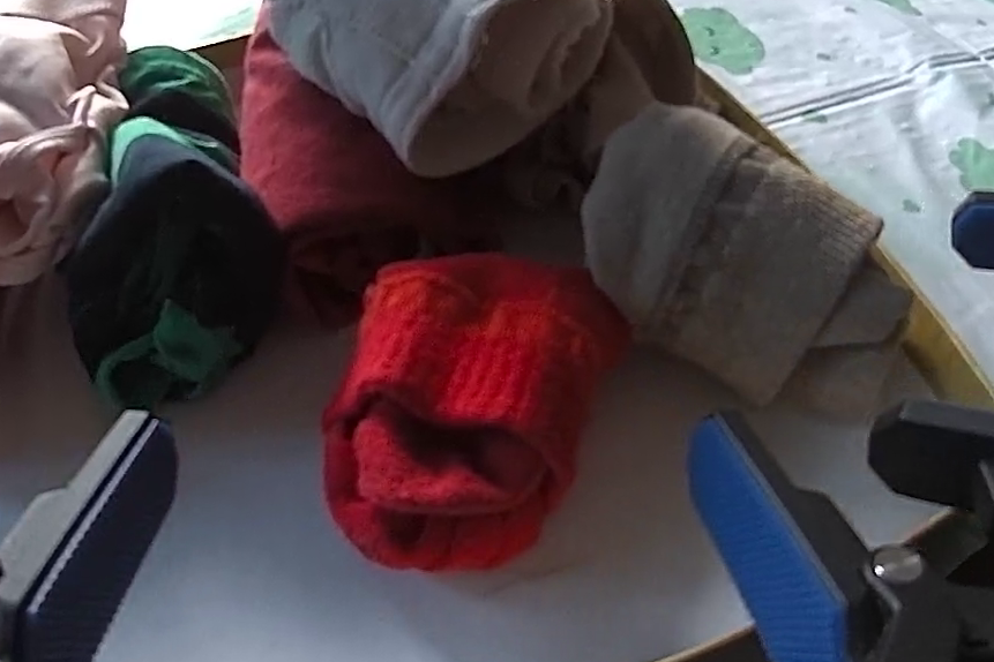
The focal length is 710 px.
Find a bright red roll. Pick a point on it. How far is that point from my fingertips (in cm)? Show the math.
Where the fingertips would meet: at (425, 413), depth ≈ 13.1 cm
Bright red roll: at (462, 411), depth ≈ 11.4 cm
Ahead = object depth − fingertip depth = 11.4 − 13.1 = -1.7 cm
Right of the fingertips ≈ 0.6 cm
Down from the fingertips ≈ -0.5 cm
Straight-line distance = √(ahead² + right² + down²) = √((-1.7)² + 0.6² + (-0.5)²) = 1.9 cm
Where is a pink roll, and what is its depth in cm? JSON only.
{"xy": [12, 145], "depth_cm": 14.4}
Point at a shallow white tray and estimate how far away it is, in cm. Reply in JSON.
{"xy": [243, 607], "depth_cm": 12.2}
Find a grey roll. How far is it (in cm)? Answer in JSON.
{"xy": [450, 19], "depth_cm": 14.2}
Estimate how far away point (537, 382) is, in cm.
11.8
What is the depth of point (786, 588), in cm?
7.1
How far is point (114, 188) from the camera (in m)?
0.155
